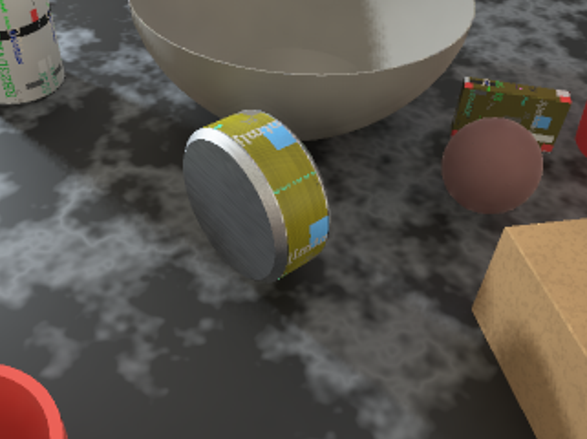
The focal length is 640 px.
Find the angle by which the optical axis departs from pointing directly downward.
approximately 47 deg
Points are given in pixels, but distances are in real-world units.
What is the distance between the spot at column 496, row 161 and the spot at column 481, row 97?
approximately 8.6 cm
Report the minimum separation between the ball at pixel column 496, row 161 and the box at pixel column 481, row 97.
approximately 3.6 cm
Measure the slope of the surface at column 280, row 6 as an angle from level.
approximately 49 deg
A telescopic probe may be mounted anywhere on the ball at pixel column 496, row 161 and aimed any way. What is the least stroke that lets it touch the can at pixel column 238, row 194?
approximately 9.4 cm
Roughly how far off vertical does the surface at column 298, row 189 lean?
approximately 40 deg
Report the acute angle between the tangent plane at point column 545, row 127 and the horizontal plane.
approximately 90 deg
